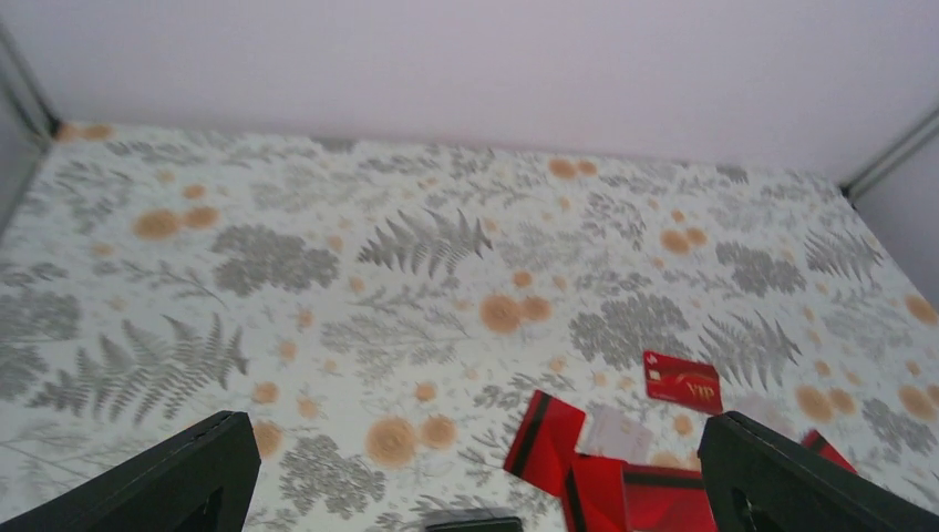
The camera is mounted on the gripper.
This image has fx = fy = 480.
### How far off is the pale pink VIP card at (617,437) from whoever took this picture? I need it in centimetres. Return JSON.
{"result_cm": 45.4}

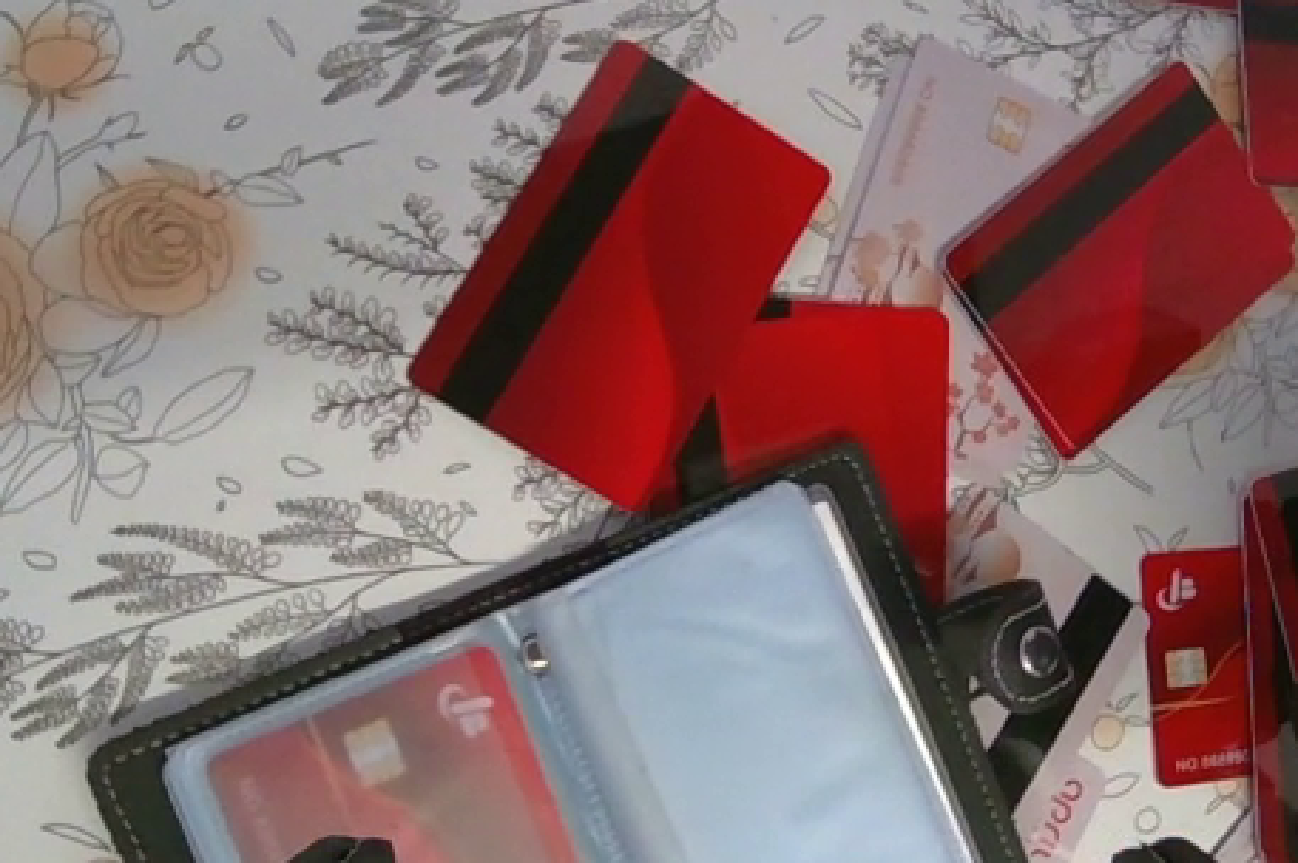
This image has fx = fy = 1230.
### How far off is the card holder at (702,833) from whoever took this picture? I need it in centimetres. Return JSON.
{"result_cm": 23.9}

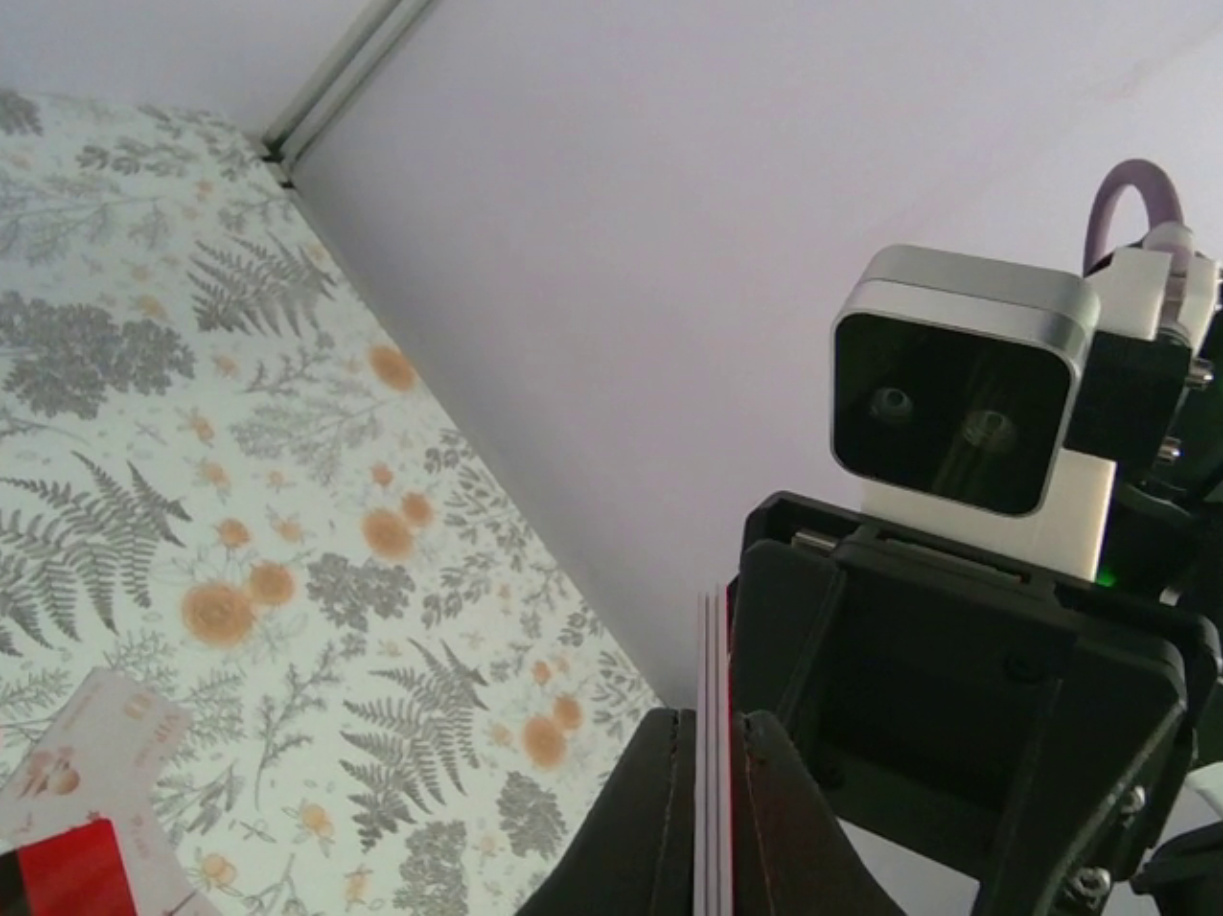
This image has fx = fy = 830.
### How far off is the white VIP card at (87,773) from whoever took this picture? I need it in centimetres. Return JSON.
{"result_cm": 39.1}

